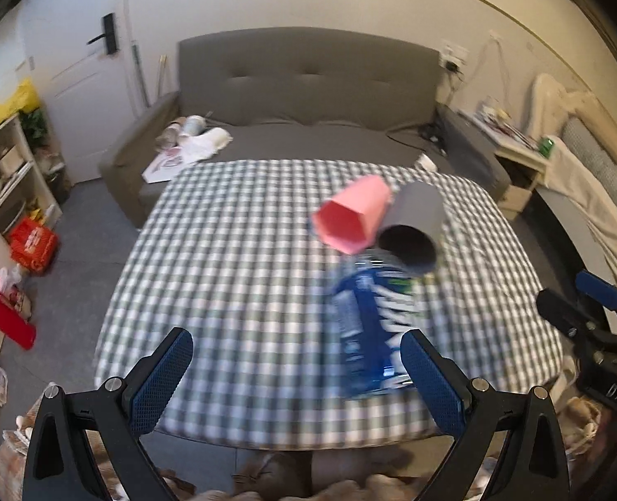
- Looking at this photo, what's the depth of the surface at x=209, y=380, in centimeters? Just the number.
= 18.4
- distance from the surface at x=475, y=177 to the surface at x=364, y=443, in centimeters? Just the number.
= 92.9
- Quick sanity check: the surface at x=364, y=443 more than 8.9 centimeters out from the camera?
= yes
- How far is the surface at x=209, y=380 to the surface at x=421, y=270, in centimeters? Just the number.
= 23.5
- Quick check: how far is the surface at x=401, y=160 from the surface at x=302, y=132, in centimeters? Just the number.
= 39.9
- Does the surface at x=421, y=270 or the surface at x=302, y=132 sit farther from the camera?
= surface at x=302, y=132
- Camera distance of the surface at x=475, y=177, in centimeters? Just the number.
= 75.9
